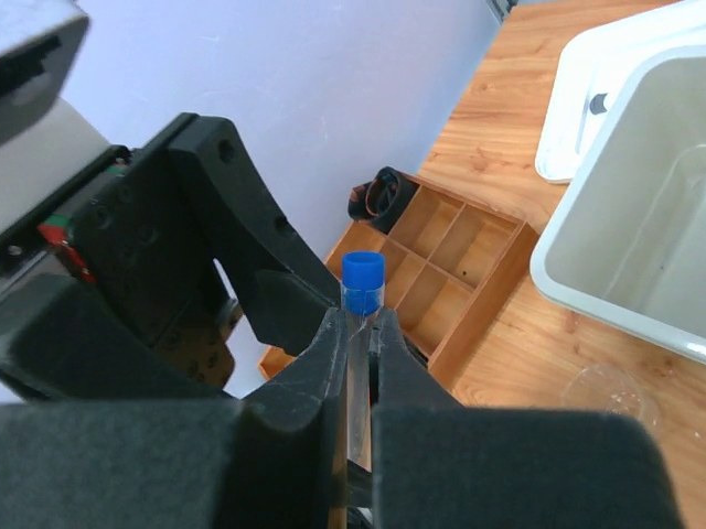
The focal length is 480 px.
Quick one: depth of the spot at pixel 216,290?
It's about 18 centimetres away.
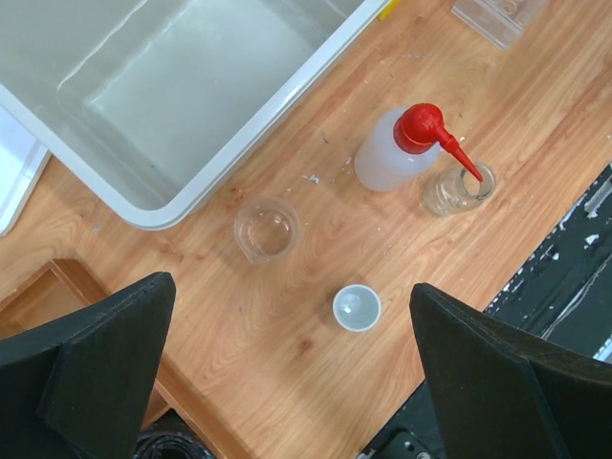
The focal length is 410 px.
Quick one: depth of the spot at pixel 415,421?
It's about 42 centimetres away.
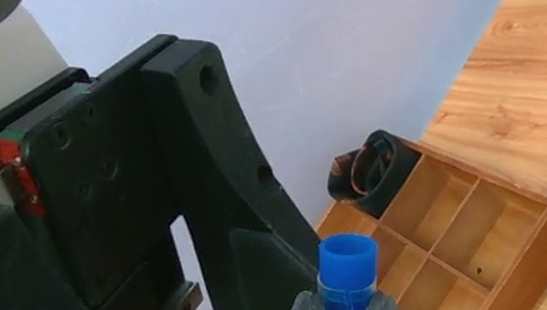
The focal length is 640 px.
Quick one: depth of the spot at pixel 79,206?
It's about 16 centimetres away.
